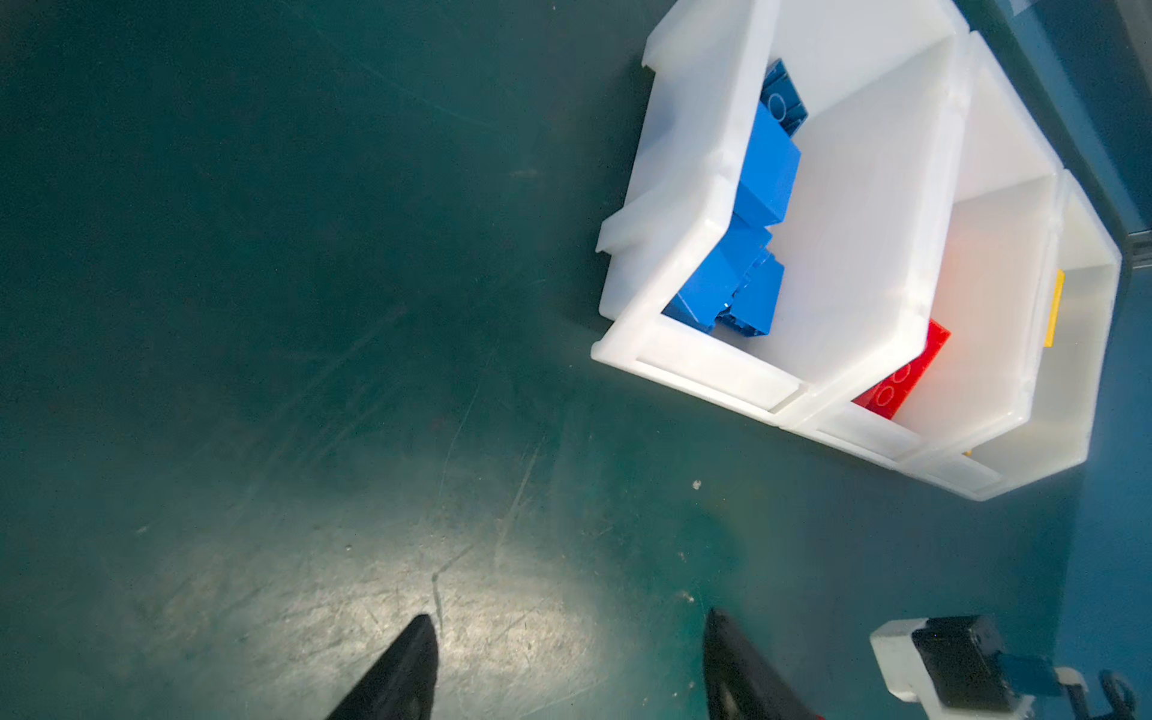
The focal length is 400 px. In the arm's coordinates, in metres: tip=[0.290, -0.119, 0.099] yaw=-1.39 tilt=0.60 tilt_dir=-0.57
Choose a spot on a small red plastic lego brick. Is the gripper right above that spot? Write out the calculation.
Small red plastic lego brick: pixel (885, 396)
Spot straight below the gripper: (477, 500)
Error right in the image ~ 0.250 m
Error up in the image ~ 0.038 m
Image right, in the arm's axes = (cos(yaw), sin(yaw)) = (cos(-1.39), sin(-1.39)) = (0.180, -0.984)
Image up, in the arm's axes = (-sin(yaw), cos(yaw)) = (0.984, 0.180)
Move = error right * image right + error up * image up = 0.250 * (0.180, -0.984) + 0.038 * (0.984, 0.180) = (0.082, -0.239) m
Target = tip + move = (0.290, -0.119) + (0.082, -0.239) = (0.372, -0.358) m
Distance to move = sqrt(0.082**2 + (-0.239)**2) = 0.253 m
Lined up (within 0.02 m)? 0.253 >= 0.02, so no
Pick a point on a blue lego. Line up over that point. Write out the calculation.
Blue lego: pixel (774, 156)
Spot straight below the gripper: (477, 500)
Error right in the image ~ 0.120 m
Error up in the image ~ 0.141 m
Image right, in the arm's axes = (cos(yaw), sin(yaw)) = (cos(-1.39), sin(-1.39)) = (0.180, -0.984)
Image up, in the arm's axes = (-sin(yaw), cos(yaw)) = (0.984, 0.180)
Move = error right * image right + error up * image up = 0.120 * (0.180, -0.984) + 0.141 * (0.984, 0.180) = (0.160, -0.093) m
Target = tip + move = (0.290, -0.119) + (0.160, -0.093) = (0.450, -0.212) m
Distance to move = sqrt(0.160**2 + (-0.093)**2) = 0.185 m
Lined up before moving (within 0.02 m)? 0.185 >= 0.02, so no
